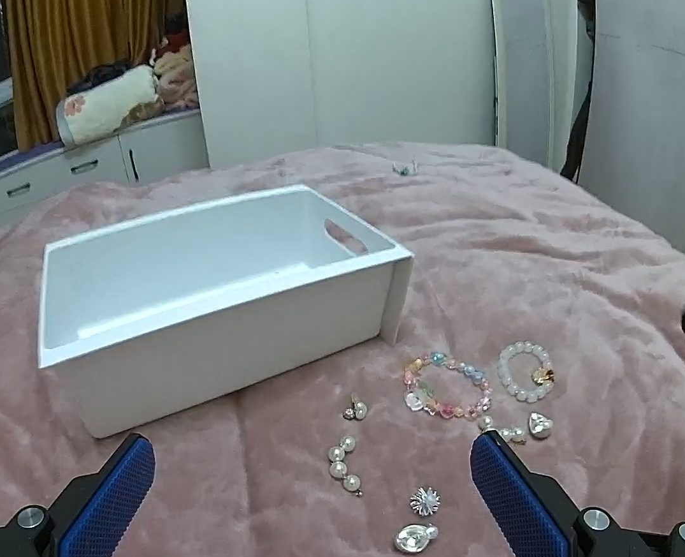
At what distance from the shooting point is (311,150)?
842mm

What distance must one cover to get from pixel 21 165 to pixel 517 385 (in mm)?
1883

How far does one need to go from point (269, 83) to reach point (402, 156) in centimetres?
67.1

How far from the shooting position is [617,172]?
1.478 metres

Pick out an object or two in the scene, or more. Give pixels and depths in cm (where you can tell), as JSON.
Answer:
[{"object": "starburst brooch", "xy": [426, 499], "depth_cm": 23.1}, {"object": "oval crystal", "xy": [415, 538], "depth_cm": 20.6}, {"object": "empty white box", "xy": [152, 295], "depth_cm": 37.7}, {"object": "pink blanket", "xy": [528, 270], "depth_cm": 45.0}, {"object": "small earring", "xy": [356, 410], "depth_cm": 29.0}, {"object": "pearl strand", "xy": [338, 469]}]

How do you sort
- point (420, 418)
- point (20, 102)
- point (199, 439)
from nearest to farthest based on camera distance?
point (199, 439), point (420, 418), point (20, 102)

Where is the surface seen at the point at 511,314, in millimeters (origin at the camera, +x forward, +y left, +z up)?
(388, -180, -34)

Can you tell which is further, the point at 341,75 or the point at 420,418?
the point at 341,75

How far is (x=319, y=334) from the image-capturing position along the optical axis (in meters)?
0.322

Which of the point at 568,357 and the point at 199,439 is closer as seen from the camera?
the point at 199,439

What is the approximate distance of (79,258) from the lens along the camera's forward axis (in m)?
0.311

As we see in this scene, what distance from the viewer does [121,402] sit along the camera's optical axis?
0.771ft

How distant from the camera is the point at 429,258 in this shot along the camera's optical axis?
48.1 centimetres

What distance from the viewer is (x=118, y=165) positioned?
1410 mm

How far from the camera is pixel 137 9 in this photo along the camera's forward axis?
1391 mm

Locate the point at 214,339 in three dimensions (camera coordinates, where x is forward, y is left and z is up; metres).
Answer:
(0.256, 0.088, -0.041)

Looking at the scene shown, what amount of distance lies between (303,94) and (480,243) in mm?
1000

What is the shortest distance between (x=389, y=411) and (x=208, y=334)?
15.1 cm
